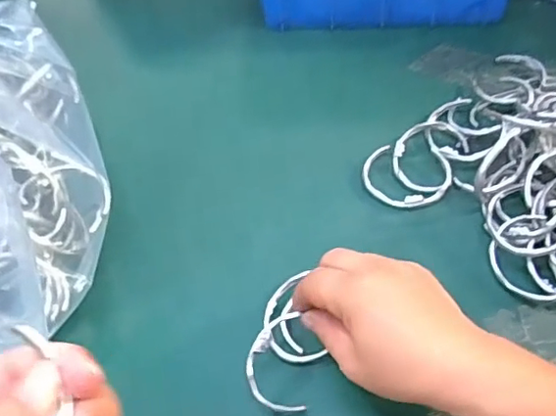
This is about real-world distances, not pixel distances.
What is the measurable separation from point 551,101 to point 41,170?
1.221ft

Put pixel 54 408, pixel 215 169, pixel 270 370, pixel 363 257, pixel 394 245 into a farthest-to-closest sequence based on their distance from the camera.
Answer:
1. pixel 215 169
2. pixel 394 245
3. pixel 270 370
4. pixel 363 257
5. pixel 54 408

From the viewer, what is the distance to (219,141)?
47.8cm

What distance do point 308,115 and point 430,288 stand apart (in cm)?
22.4

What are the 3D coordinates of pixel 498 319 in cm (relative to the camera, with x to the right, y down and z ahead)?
(15.1, 7.7, 37.1)

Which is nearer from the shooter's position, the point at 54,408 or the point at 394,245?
the point at 54,408

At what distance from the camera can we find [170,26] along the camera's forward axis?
56.9 cm

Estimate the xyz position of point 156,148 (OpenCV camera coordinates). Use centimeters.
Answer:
(-9.8, -4.6, 47.4)

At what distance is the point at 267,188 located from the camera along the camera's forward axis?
452 millimetres

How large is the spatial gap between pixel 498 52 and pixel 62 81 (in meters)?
0.37

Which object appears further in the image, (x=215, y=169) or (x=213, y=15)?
(x=213, y=15)

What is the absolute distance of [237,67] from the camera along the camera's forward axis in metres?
0.52

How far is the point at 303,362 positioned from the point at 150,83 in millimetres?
285

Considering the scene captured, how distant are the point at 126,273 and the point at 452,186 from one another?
0.842ft

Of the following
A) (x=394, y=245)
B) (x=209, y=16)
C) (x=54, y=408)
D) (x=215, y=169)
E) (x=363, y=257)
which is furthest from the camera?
(x=209, y=16)

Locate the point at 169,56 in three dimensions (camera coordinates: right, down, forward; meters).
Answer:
(-0.097, -0.133, 0.535)

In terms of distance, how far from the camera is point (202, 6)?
0.59 metres

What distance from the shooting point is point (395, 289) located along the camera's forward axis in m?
0.29

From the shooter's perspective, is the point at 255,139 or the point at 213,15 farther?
the point at 213,15

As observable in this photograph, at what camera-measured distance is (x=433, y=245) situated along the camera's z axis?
40.7 centimetres

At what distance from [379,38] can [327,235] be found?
0.21 m

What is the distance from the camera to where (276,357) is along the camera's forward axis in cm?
36.2

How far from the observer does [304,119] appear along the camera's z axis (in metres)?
0.48
